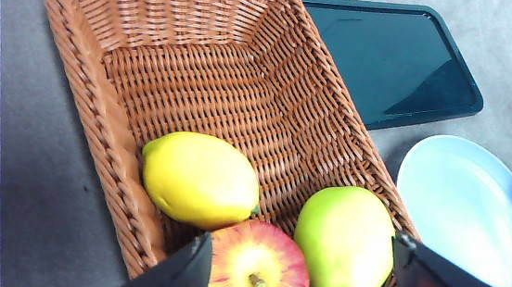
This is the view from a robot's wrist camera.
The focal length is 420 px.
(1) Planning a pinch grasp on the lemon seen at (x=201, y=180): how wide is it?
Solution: 70 mm
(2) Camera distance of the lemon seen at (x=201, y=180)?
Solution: 252 mm
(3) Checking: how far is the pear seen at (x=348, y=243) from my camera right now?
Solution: 257 mm
